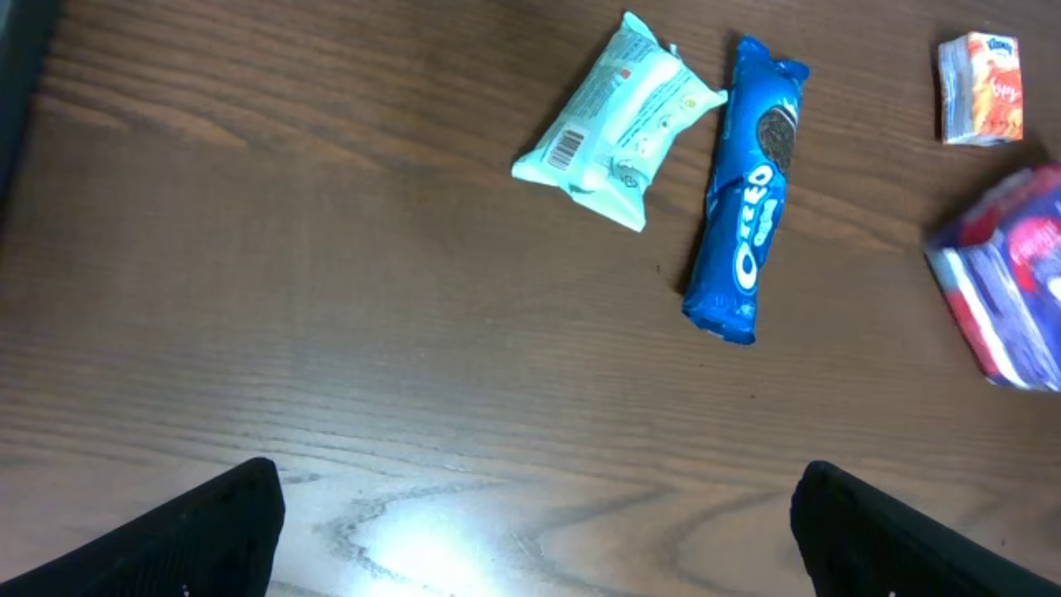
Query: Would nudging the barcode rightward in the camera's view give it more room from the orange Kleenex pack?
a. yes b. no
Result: b.
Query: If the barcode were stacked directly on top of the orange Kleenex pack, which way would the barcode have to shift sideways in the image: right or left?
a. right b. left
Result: a.
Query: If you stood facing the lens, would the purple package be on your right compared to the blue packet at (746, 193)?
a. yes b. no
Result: b.
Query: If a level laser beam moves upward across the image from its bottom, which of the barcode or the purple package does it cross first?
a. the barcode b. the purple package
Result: b.
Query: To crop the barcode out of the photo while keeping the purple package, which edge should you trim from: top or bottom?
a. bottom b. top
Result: b.
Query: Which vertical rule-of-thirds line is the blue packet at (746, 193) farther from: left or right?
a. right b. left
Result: b.
